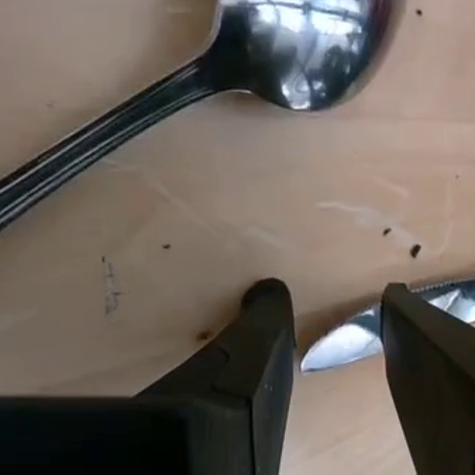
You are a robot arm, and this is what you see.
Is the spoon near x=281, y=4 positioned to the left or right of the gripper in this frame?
Left.

